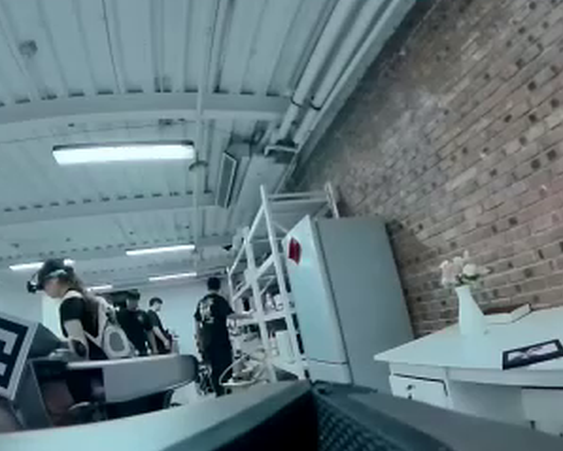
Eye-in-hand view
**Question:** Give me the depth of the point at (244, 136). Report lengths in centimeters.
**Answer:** 305.2 centimeters

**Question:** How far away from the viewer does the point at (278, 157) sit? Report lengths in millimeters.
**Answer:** 2941 millimeters

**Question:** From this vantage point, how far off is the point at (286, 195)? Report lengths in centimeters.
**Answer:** 241.0 centimeters

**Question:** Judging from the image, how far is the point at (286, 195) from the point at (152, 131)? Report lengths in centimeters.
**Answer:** 149.5 centimeters

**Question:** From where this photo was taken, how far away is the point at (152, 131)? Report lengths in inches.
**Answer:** 103.3 inches

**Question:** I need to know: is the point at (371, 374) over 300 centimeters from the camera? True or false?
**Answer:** false

